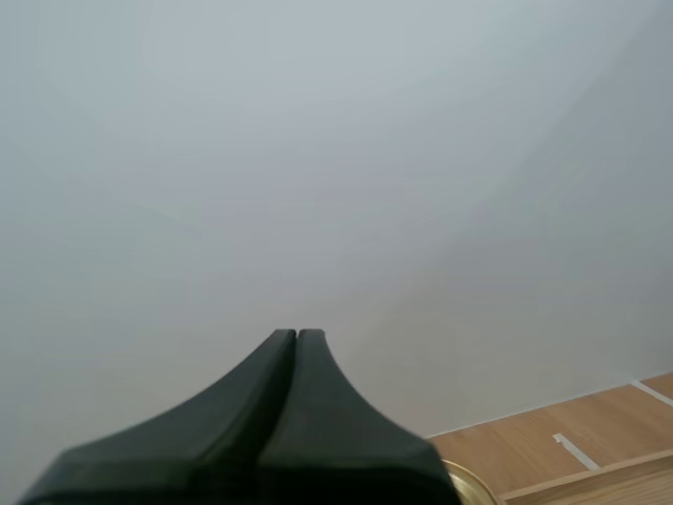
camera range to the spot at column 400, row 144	49.0 centimetres.
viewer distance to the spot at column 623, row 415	52.7 centimetres.
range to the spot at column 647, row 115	53.4 centimetres.
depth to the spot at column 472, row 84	49.5 centimetres.
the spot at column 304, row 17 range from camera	44.2 centimetres.
